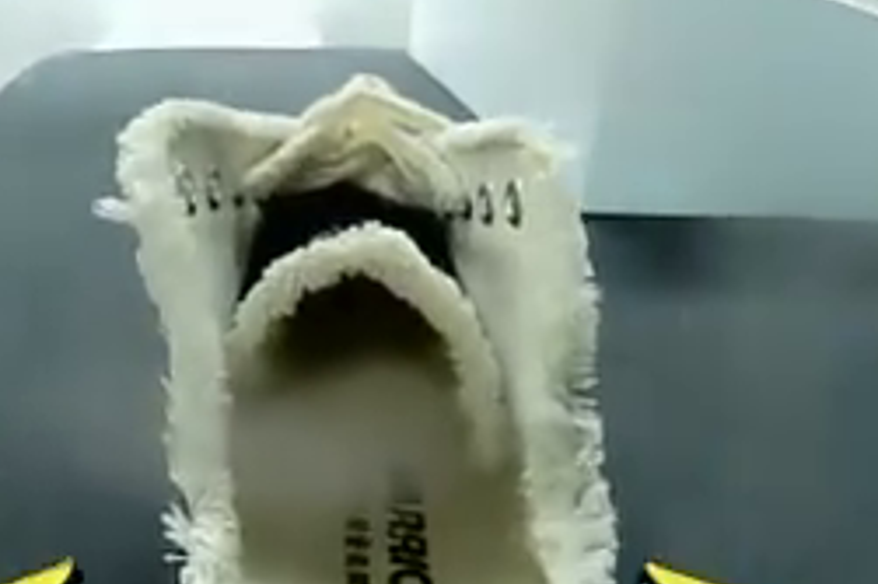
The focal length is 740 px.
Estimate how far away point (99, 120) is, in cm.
46.6
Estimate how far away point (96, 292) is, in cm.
27.5
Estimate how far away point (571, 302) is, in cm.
12.4
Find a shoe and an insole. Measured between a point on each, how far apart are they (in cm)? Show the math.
Shoe: at (369, 264), depth ≈ 13.6 cm
Insole: at (390, 578), depth ≈ 13.8 cm
Gap in the image plane ≈ 6.1 cm
Depth gap = 13.8 − 13.6 = 0.2 cm
Distance = √(gap in the image plane² + depth gap²) = √(6.1² + 0.2²) = 6.1 cm
